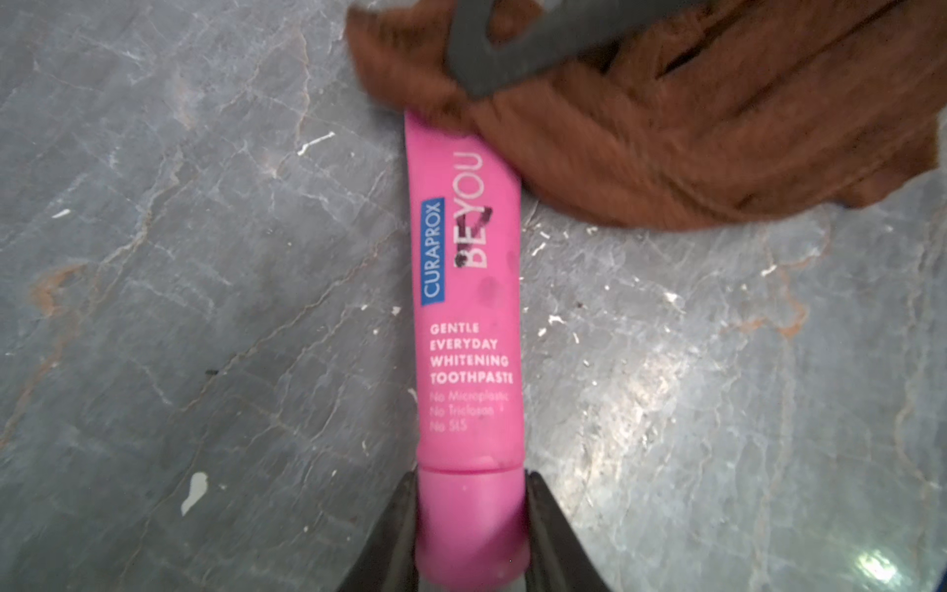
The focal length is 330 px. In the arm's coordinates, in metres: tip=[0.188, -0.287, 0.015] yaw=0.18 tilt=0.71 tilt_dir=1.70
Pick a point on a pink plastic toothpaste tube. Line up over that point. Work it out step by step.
Pink plastic toothpaste tube: pixel (469, 333)
Where the gripper would land: (471, 486)
Error right in the image ≈ -0.001 m
Error up in the image ≈ 0.039 m
Image right, in the arm's axes = (cos(yaw), sin(yaw)) = (cos(0.18), sin(0.18)) = (0.984, 0.179)
Image up, in the arm's axes = (-sin(yaw), cos(yaw)) = (-0.179, 0.984)
Move = error right × image right + error up × image up = -0.001 × (0.984, 0.179) + 0.039 × (-0.179, 0.984) = (-0.008, 0.038) m
Target = tip + move = (0.188, -0.287) + (-0.008, 0.038) = (0.180, -0.249) m
Length of the move = √((-0.008)² + 0.038²) = 0.039 m
Lined up before moving (within 0.02 m)? 0.039 ≥ 0.02, so no
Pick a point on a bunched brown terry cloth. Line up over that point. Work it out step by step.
Bunched brown terry cloth: pixel (691, 143)
Where the gripper would land: (471, 486)
Error right in the image ≈ 0.079 m
Error up in the image ≈ 0.106 m
Image right, in the arm's axes = (cos(yaw), sin(yaw)) = (cos(0.18), sin(0.18)) = (0.984, 0.179)
Image up, in the arm's axes = (-sin(yaw), cos(yaw)) = (-0.179, 0.984)
Move = error right × image right + error up × image up = 0.079 × (0.984, 0.179) + 0.106 × (-0.179, 0.984) = (0.059, 0.118) m
Target = tip + move = (0.188, -0.287) + (0.059, 0.118) = (0.247, -0.169) m
Length of the move = √(0.059² + 0.118²) = 0.132 m
Lined up before moving (within 0.02 m)? 0.132 ≥ 0.02, so no
